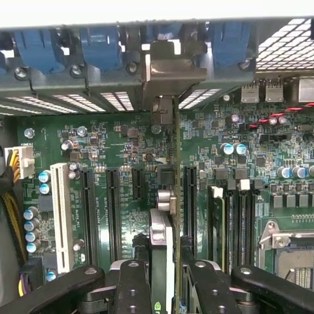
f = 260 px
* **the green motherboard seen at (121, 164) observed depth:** 206 mm.
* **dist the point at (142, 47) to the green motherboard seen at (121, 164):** 123 mm.
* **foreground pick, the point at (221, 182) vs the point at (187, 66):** The point at (187, 66).
